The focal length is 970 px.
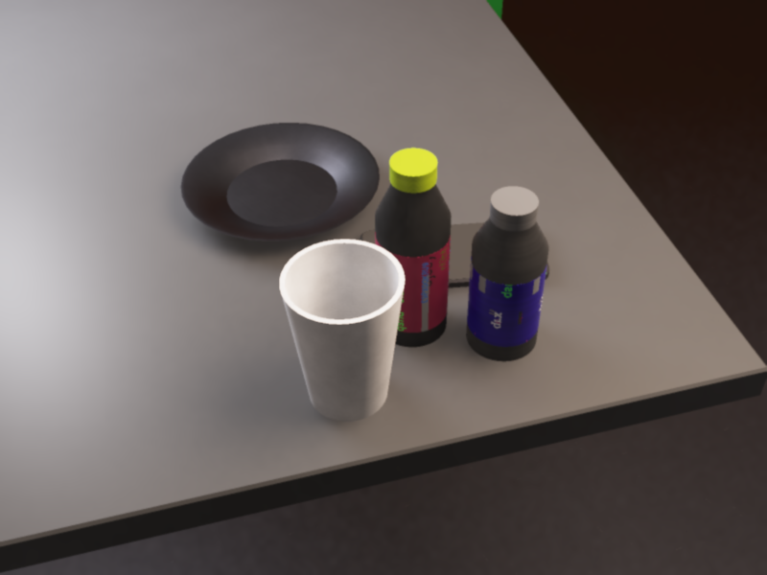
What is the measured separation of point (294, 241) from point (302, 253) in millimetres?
169

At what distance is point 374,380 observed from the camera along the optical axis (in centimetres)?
61.2

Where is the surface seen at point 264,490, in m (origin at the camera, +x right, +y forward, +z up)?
(-0.075, 0.605, -0.127)

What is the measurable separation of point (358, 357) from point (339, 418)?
0.066 meters

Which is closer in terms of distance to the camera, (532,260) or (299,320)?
(299,320)

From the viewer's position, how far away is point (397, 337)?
0.682 metres

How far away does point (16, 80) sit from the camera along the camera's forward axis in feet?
3.151

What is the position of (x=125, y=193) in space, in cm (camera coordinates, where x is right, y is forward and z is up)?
(-22.0, 82.2, 8.0)

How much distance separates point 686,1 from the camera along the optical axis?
8.921 feet

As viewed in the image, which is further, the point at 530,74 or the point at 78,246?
the point at 530,74

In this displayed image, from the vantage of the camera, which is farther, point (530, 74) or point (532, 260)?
point (530, 74)

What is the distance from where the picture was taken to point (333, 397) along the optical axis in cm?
61.7

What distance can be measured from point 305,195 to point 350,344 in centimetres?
26.5

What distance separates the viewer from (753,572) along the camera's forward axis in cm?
140.9

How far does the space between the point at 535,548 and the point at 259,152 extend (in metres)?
0.851

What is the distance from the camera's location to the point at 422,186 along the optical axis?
0.602 meters

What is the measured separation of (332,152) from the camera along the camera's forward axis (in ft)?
2.763
